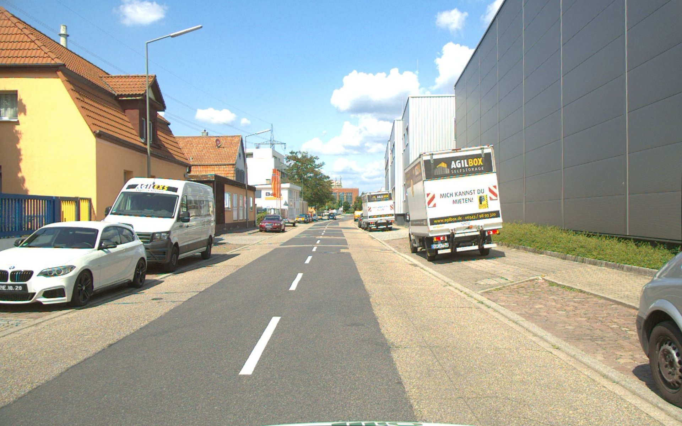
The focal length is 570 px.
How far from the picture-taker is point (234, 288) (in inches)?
467

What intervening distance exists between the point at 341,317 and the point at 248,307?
6.00 feet

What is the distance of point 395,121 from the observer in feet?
206

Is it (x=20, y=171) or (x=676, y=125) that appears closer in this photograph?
(x=676, y=125)

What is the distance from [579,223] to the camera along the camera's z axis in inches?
728

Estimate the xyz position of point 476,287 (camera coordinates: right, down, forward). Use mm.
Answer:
(2715, 1555, 12011)

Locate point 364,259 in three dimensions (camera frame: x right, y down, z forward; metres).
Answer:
(0.59, 1.59, 19.10)

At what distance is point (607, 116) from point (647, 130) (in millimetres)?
2429

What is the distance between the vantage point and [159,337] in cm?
724

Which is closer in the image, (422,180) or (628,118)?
(628,118)

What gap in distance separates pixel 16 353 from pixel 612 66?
50.2ft

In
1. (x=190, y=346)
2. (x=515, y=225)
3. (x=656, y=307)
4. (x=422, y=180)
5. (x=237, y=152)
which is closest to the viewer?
(x=656, y=307)

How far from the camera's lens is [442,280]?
1394 centimetres

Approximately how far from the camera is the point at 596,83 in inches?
667

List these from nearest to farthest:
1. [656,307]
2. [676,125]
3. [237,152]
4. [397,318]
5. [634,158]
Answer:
[656,307] < [397,318] < [676,125] < [634,158] < [237,152]

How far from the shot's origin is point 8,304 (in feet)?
30.4

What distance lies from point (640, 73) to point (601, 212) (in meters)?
4.09

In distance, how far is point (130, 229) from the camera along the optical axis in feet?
41.4

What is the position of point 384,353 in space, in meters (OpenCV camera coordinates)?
(0.41, 1.48, 6.22)

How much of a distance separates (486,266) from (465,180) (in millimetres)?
2887

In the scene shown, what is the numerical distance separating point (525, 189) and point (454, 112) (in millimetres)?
26498

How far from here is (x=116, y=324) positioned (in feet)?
27.2
